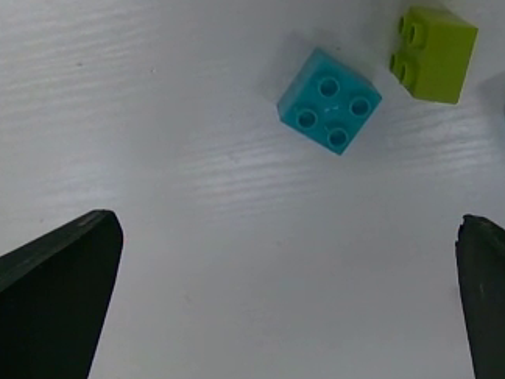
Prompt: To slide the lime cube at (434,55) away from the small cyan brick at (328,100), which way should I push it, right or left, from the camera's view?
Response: right

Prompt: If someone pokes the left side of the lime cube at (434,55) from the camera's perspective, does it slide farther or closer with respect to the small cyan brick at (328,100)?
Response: farther

